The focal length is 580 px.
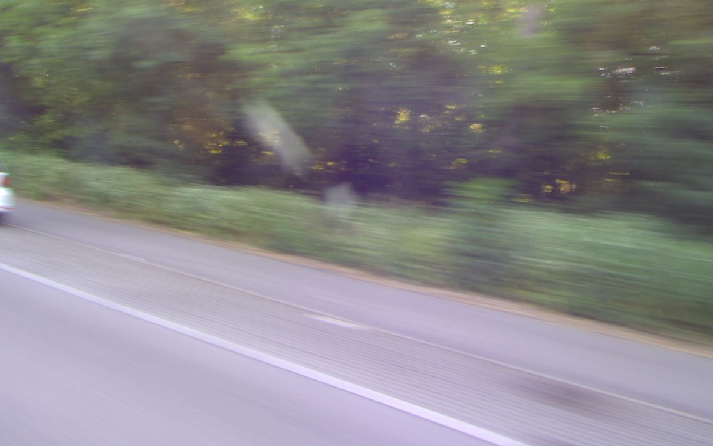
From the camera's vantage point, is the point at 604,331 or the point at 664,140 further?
the point at 664,140

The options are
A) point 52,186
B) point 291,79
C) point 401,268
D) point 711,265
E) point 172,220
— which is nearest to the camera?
point 711,265

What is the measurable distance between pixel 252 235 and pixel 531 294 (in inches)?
251

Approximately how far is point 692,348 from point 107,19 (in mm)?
12317

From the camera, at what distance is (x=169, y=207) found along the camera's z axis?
1415 centimetres

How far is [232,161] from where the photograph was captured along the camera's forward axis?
22.3 m

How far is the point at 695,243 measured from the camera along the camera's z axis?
28.5 ft

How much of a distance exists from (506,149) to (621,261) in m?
14.1

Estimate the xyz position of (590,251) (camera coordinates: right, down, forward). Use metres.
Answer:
(3.56, 0.42, 8.59)

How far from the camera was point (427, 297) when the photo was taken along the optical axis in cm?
910

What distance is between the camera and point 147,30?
565 inches

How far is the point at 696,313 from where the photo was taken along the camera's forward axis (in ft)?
24.8

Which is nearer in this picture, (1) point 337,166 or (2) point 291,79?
(2) point 291,79

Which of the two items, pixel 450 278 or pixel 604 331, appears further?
pixel 450 278

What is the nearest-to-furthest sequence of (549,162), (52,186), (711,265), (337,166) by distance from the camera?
(711,265) → (52,186) → (549,162) → (337,166)

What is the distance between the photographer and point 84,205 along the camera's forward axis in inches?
676

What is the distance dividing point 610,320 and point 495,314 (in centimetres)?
165

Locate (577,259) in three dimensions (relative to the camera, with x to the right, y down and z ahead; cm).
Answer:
(344, 55, 880)

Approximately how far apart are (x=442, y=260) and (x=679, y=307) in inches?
146

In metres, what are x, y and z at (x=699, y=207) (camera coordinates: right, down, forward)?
(5.22, -0.23, 8.44)

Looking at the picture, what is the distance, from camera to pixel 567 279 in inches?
338

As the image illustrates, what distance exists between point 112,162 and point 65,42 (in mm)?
7000

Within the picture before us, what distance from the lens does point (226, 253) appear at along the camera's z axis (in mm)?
11543
